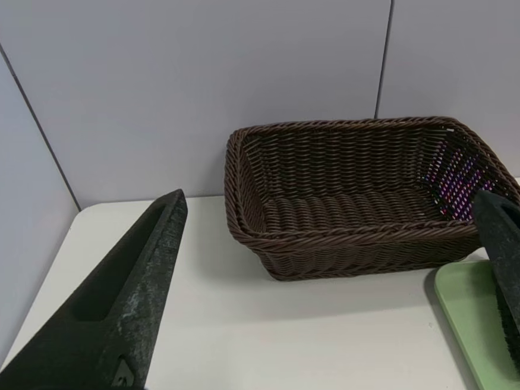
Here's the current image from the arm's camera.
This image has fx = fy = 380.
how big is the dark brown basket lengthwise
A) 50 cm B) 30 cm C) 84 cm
B
